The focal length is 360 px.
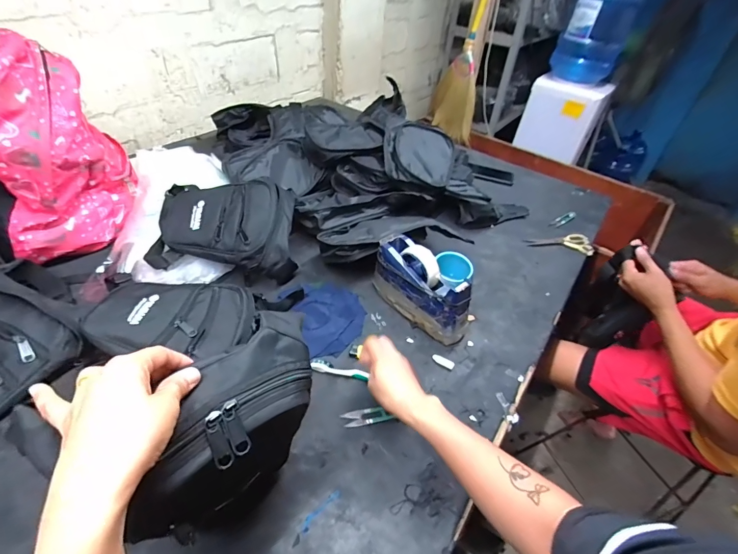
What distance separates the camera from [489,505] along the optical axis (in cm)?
39.0

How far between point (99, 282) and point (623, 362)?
1.122m

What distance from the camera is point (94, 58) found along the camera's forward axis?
3.105 feet

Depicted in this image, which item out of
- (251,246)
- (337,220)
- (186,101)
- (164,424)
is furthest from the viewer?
(186,101)

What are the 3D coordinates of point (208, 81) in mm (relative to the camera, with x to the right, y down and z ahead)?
(-523, -638, 1177)

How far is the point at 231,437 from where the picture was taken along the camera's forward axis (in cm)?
28.4

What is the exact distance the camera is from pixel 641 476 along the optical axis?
1336 millimetres

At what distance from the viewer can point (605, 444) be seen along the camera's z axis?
1375 millimetres

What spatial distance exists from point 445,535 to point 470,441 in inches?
4.96

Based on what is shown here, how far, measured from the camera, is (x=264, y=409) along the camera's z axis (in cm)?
30.9

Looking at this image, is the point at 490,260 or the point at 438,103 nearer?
the point at 490,260

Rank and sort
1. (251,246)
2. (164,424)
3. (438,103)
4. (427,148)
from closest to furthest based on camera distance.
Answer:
(164,424) → (251,246) → (427,148) → (438,103)

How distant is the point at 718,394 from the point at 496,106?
1.937 m

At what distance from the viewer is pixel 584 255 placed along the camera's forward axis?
2.933ft

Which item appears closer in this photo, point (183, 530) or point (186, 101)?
point (183, 530)

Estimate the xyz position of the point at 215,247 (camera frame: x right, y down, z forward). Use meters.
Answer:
(-0.294, -0.056, 0.689)

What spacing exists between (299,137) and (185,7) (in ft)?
1.681

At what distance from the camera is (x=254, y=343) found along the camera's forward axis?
333mm

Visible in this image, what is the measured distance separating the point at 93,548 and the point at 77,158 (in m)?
0.669

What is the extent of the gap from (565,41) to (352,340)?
1697 mm

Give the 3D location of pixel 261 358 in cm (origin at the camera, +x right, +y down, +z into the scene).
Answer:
(-9.9, 7.5, 33.1)

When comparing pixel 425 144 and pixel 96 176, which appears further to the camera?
pixel 425 144

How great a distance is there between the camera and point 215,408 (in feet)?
0.950
